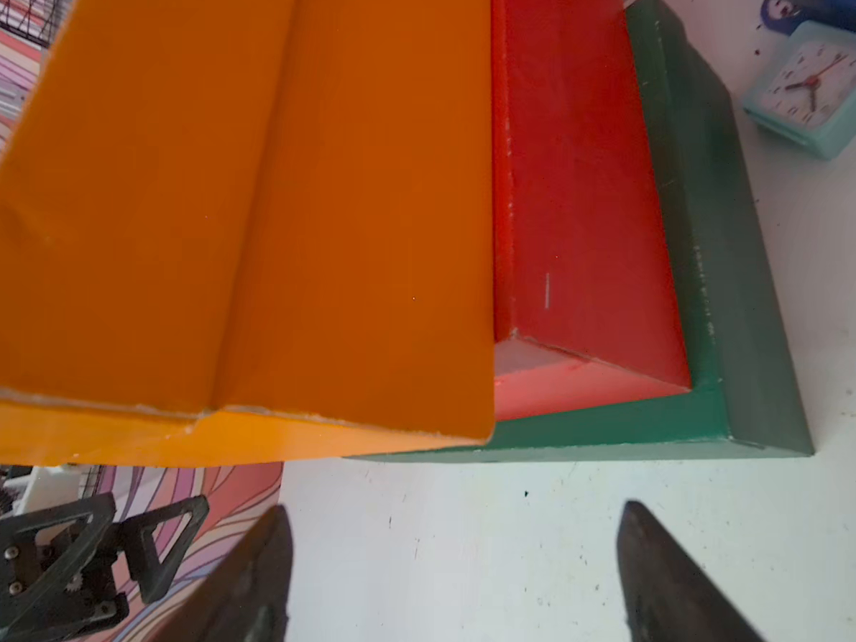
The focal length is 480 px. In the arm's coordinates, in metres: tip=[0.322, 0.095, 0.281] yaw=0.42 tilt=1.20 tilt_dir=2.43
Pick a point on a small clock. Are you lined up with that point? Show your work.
Small clock: at (833, 73)
Spot straight below the gripper: (846, 560)
Offset right in the image ≈ 0.084 m, after correcting for the viewing angle (in raw pixels, the point is left of the landing spot)
Offset up in the image ≈ 0.235 m
Image right, in the arm's axes = (cos(yaw), sin(yaw)) = (cos(0.42), sin(0.42)) = (0.913, 0.408)
Image up, in the arm's axes = (-sin(yaw), cos(yaw)) = (-0.408, 0.913)
Move = offset right × image right + offset up × image up = 0.084 × (0.913, 0.408) + 0.235 × (-0.408, 0.913) = (-0.019, 0.249) m
Target = tip + move = (0.322, 0.095) + (-0.019, 0.249) = (0.303, 0.344) m
Distance to move = √((-0.019)² + 0.249²) = 0.250 m
Lined up (within 0.02 m)? 0.250 ≥ 0.02, so no
